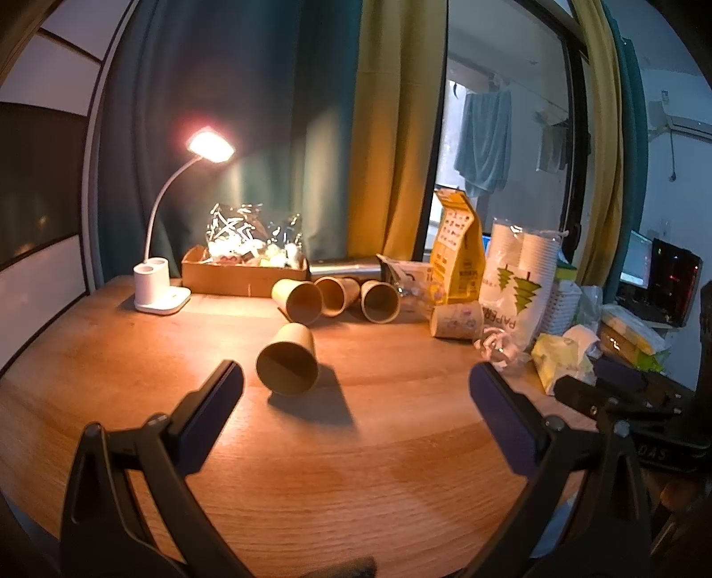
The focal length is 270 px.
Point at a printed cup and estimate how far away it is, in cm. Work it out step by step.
Location: (456, 320)
Opposite edges: (456, 303), (456, 340)
Span in the image = 340 - 303 = 37 px
True span ≈ 6.3 cm
Depth = focal length · true span / span in the image = 270 · 6.3 / 37 = 46.0 cm
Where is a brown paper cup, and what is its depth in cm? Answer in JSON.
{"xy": [288, 365], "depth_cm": 32.2}
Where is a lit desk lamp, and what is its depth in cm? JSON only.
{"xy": [163, 285], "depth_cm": 41.7}
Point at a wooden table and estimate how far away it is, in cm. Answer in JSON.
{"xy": [356, 467], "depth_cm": 20.9}
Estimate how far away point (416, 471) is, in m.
0.208
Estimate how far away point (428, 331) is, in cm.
48.6
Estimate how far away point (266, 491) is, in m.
0.169
